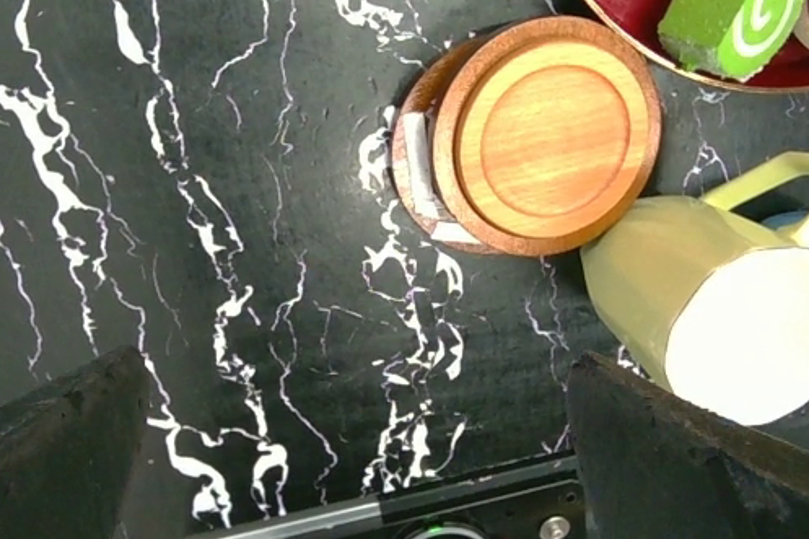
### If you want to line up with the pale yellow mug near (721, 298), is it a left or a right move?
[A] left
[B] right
[B] right

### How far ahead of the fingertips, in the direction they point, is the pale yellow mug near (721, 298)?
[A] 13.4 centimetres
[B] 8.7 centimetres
[B] 8.7 centimetres

